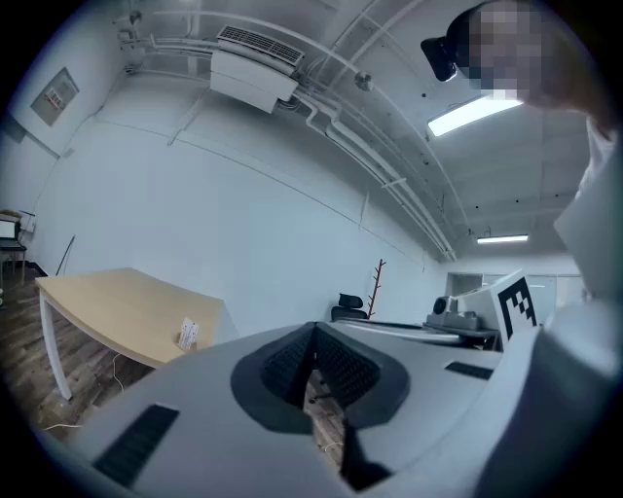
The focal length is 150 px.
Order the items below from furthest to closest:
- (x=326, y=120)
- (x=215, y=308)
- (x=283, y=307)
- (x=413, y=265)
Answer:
(x=413, y=265), (x=326, y=120), (x=283, y=307), (x=215, y=308)

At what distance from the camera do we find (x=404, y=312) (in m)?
2.59

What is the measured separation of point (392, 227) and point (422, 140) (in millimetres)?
1498

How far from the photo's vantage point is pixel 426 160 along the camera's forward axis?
2.03 m

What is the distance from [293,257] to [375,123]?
7.635ft

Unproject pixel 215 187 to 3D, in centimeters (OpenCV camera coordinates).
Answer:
(-93.1, -59.5, 121.2)

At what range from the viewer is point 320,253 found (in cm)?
172.0

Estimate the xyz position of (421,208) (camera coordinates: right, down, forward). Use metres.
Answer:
(1.779, -0.647, 2.008)

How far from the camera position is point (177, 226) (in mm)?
1045

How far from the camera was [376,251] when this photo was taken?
86.26 inches

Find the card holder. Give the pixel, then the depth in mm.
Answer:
[188,334], 445 mm

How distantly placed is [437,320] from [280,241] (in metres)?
1.46

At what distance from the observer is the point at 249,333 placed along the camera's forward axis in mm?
1302

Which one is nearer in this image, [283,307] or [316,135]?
[283,307]

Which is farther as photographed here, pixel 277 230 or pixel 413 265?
pixel 413 265

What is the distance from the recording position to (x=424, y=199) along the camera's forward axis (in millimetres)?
2604

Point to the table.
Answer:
(107, 301)

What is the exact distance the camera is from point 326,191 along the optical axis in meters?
1.80

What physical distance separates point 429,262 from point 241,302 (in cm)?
428.3
